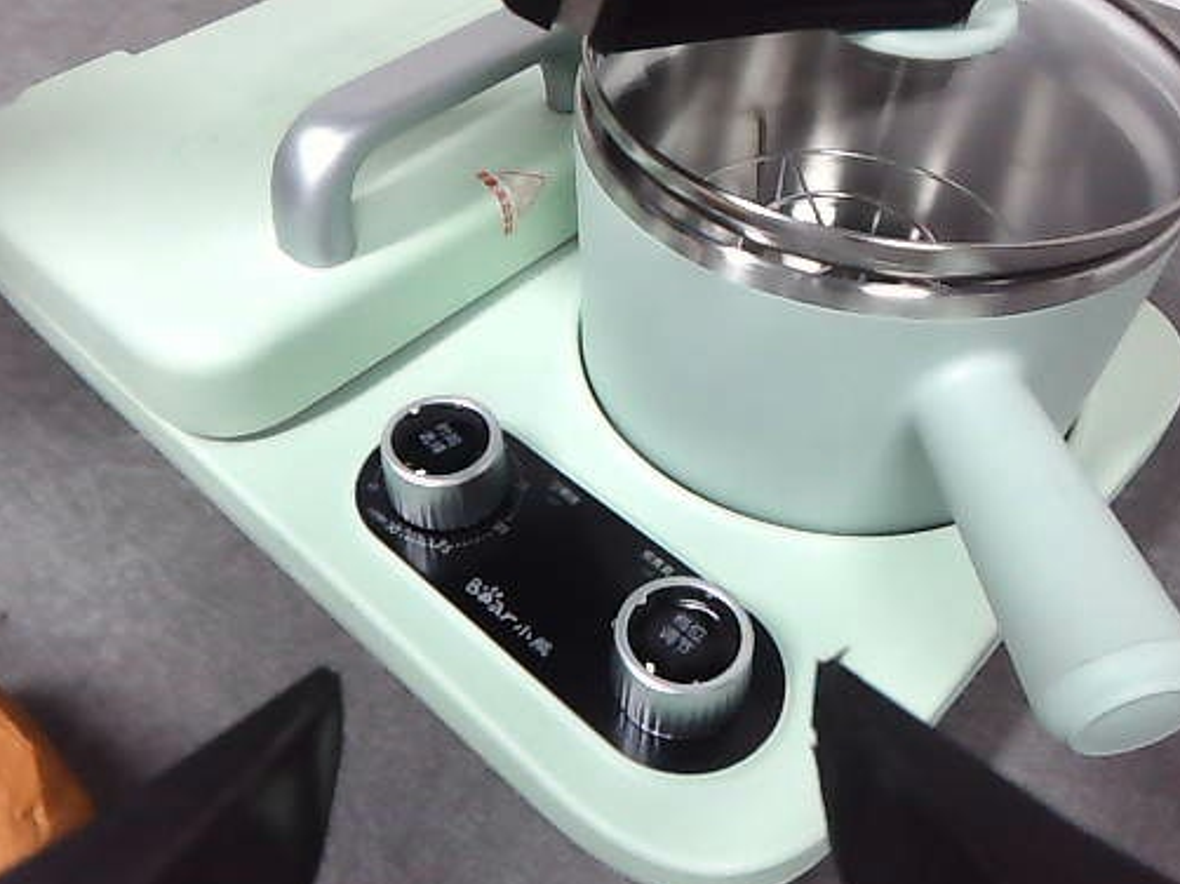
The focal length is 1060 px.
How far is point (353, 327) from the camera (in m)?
0.311
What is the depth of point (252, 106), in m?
0.366
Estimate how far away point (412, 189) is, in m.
0.326
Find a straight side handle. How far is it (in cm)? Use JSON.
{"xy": [1051, 567], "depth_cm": 20.6}
